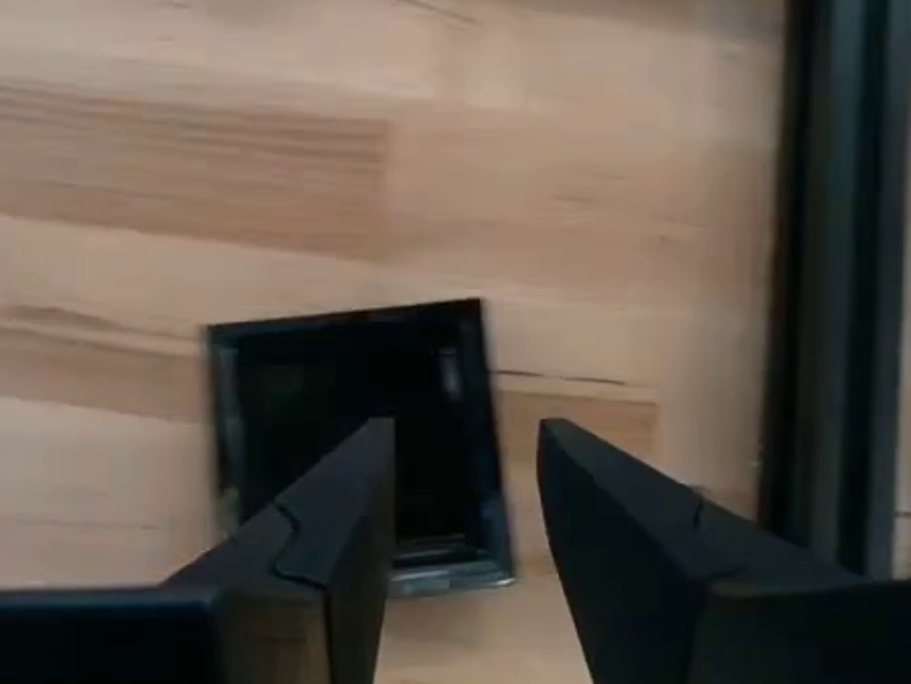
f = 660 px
The left/right displacement of the square plate at 298,403 relative to the tool tip is 3.7 cm to the left.
Ignoring sideways offset, the square plate at 298,403 is ahead of the fingertips along the tool axis by 3.8 cm.
